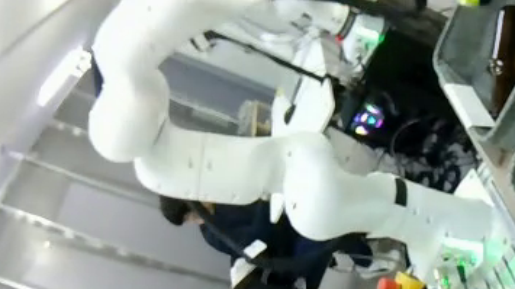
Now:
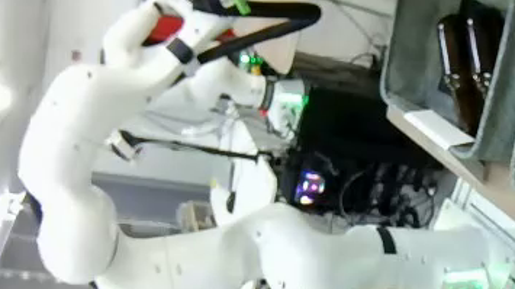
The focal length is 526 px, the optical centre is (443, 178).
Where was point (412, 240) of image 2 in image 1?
[424, 198]
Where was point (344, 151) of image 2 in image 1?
[406, 97]
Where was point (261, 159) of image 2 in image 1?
[327, 82]
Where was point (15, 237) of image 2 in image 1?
[76, 93]
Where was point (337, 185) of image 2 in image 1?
[394, 125]
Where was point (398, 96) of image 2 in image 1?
[447, 65]
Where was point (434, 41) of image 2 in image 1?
[493, 24]
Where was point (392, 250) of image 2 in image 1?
[402, 202]
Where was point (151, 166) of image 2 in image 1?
[224, 60]
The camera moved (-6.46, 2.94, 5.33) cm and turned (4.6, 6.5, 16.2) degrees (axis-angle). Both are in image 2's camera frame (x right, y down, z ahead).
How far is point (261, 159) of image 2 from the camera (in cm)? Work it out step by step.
In image 1: (327, 82)
Lens distortion: too large to triangulate
Depth: about 210.1 cm
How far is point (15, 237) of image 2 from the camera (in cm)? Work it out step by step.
In image 1: (76, 93)
Lens distortion: too large to triangulate
Depth: about 380.7 cm
